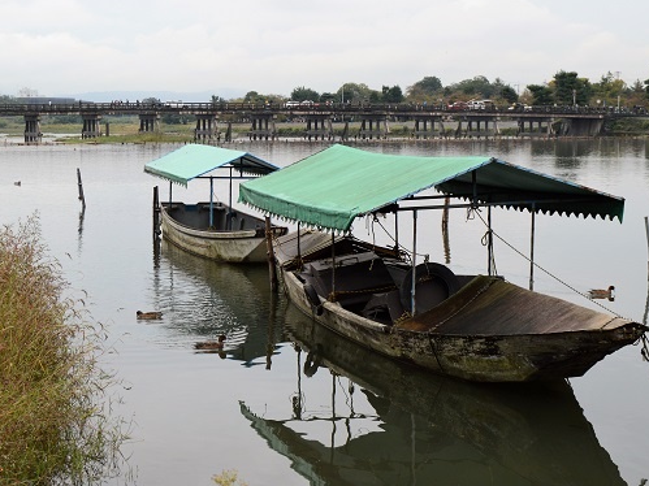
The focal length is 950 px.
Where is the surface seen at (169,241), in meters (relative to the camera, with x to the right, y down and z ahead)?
(-5.16, -0.06, 31.66)

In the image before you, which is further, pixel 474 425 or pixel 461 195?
pixel 461 195

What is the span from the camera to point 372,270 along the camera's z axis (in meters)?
18.9

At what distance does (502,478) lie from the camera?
12000mm

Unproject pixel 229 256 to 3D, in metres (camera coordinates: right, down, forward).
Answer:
(-2.67, 0.38, 26.73)

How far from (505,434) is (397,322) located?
115 inches

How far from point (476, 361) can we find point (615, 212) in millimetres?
4487

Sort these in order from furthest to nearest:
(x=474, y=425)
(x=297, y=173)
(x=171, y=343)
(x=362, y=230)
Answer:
1. (x=362, y=230)
2. (x=297, y=173)
3. (x=171, y=343)
4. (x=474, y=425)

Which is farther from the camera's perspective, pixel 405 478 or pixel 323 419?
pixel 323 419

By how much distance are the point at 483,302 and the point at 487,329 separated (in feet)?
2.46

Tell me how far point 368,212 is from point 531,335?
134 inches

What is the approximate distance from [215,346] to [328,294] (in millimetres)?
2466

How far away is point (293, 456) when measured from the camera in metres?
12.8

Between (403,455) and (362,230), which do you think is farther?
(362,230)

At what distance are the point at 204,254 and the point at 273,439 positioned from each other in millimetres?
15123

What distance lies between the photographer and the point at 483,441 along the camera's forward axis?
13282mm

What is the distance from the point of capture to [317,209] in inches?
663

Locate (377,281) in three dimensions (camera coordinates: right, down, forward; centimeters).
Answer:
(106, 76, 1879)

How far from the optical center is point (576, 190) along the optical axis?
16.4 m

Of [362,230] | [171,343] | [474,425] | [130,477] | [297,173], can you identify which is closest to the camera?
[130,477]

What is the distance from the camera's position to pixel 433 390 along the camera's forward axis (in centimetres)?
1519

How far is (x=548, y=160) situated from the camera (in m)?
75.3

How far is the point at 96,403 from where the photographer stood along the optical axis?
46.7 feet
